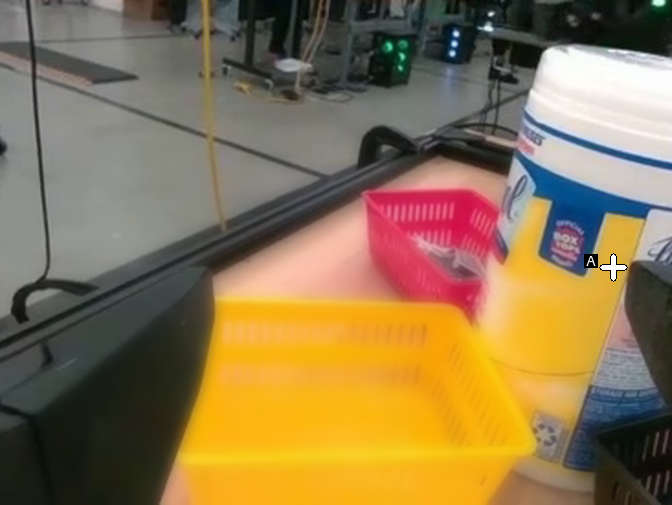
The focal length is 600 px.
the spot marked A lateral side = Right.
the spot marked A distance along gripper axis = 15.0 centimetres.
